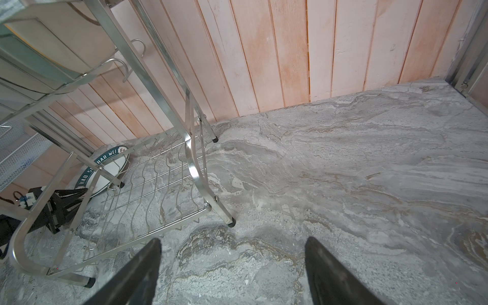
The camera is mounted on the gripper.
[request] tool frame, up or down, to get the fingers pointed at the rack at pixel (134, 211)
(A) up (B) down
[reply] (B) down
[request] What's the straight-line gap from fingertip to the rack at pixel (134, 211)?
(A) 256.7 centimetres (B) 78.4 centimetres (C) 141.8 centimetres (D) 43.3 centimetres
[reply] (D) 43.3 centimetres
